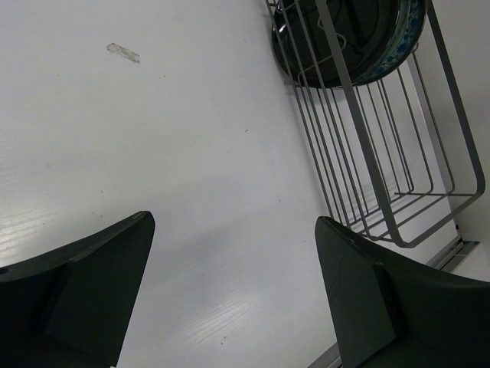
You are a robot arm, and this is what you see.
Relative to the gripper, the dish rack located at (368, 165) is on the right.
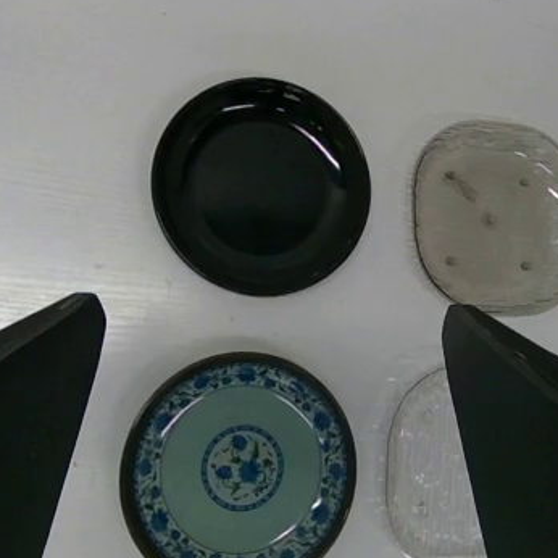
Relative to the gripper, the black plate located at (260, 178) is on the left.
